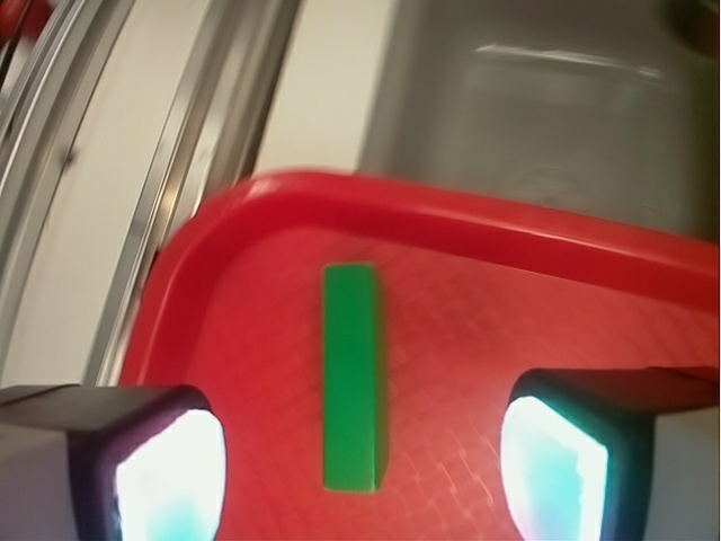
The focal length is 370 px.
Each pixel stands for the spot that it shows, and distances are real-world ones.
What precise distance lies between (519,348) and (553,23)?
18.2 centimetres

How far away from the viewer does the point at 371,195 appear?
0.554ft

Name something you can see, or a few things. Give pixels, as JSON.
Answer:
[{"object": "green block", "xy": [353, 374]}]

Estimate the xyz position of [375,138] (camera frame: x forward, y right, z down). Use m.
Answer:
(0.196, 0.018, -0.073)

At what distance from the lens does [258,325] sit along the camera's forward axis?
18.0cm

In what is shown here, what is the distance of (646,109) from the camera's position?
181 millimetres

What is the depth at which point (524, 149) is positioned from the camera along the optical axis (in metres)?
0.186

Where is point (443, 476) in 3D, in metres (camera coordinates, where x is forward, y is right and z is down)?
(0.158, 0.044, 0.087)

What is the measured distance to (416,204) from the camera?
165mm

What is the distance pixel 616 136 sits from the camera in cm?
18.1

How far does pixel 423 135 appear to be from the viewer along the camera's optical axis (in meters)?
0.193

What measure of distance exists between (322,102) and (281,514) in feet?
0.680

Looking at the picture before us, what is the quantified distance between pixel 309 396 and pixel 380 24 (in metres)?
0.207

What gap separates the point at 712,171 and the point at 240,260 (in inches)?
9.81

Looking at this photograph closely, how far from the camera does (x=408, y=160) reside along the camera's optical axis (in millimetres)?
192
